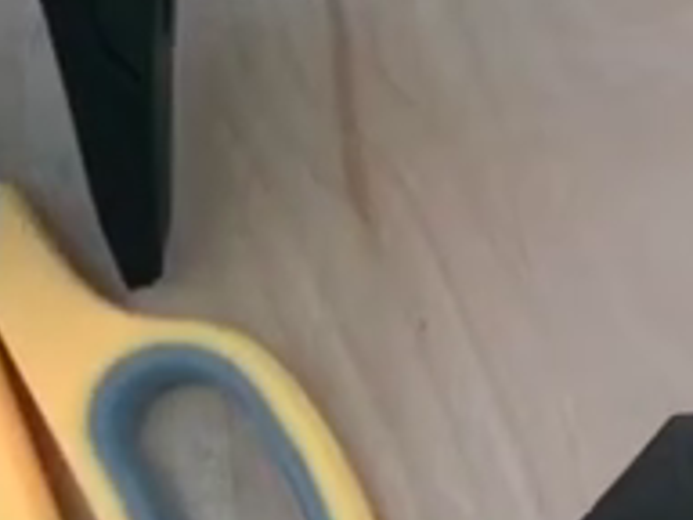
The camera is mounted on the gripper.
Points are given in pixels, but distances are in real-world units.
From pixel (x=489, y=413) to pixel (x=124, y=500) it is 51mm.
The depth of pixel (x=286, y=149) is 190mm.
The Euclidean distance from pixel (x=644, y=9) to pixel (x=286, y=149) measures 62mm.
Pixel (x=644, y=9) has a depth from the camera of 187mm.
Weighing pixel (x=344, y=482) against pixel (x=218, y=160) for camera distance, the nearer is pixel (x=344, y=482).
